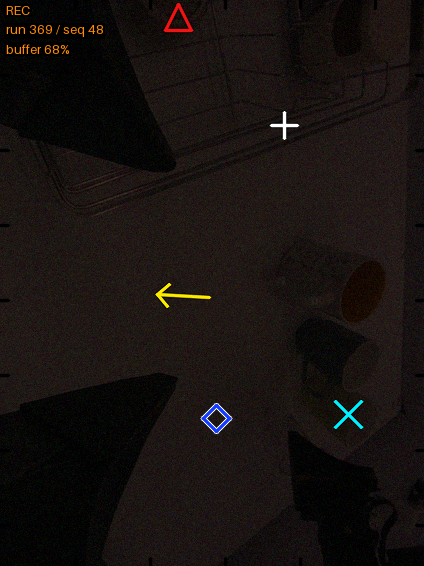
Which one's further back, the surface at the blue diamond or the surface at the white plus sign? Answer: the surface at the blue diamond
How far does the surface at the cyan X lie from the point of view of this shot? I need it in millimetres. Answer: about 537 millimetres
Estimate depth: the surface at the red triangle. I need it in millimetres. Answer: about 276 millimetres
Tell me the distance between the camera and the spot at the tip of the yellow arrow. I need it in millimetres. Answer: about 419 millimetres
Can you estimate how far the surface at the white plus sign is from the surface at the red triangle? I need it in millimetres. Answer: about 199 millimetres
